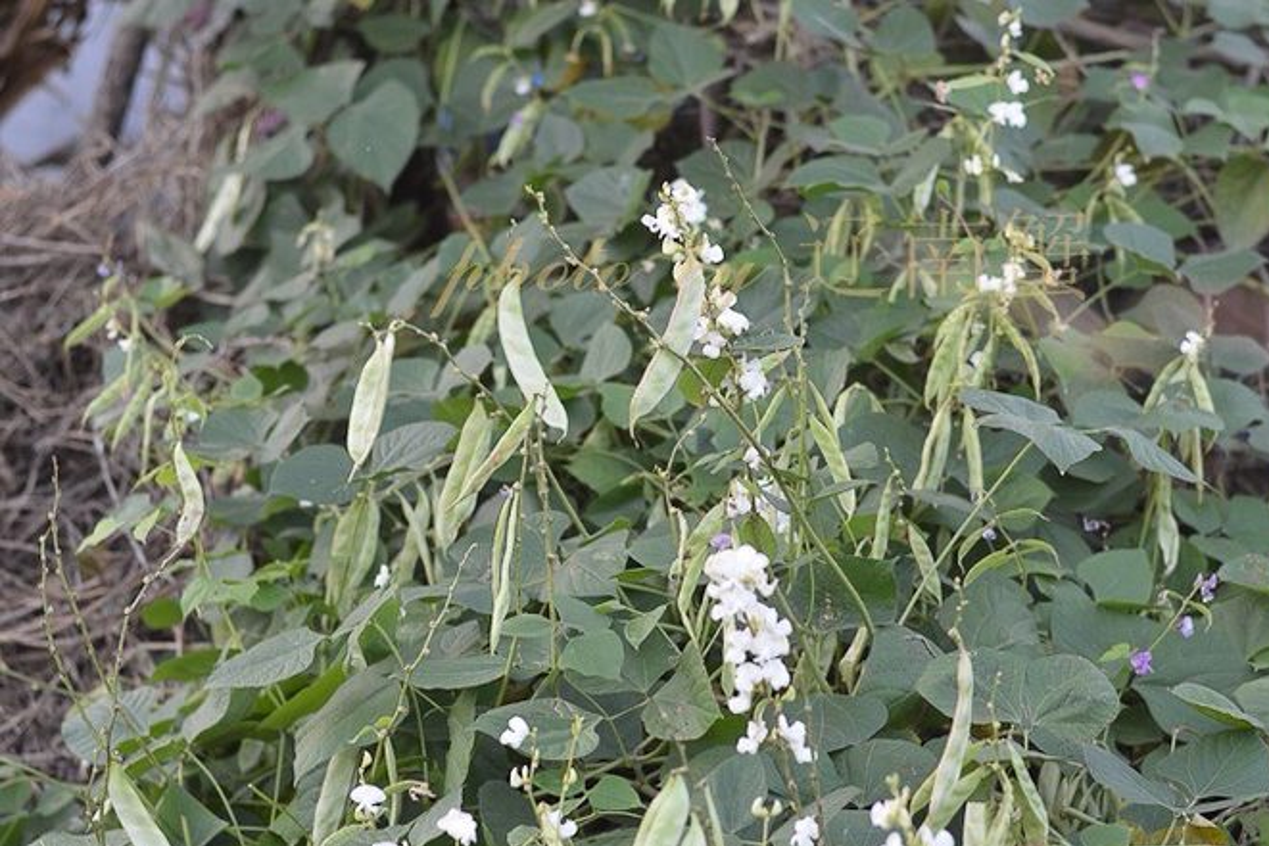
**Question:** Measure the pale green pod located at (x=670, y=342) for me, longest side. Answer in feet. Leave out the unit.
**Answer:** 0.3

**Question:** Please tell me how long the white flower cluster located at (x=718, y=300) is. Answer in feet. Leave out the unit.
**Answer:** 0.4

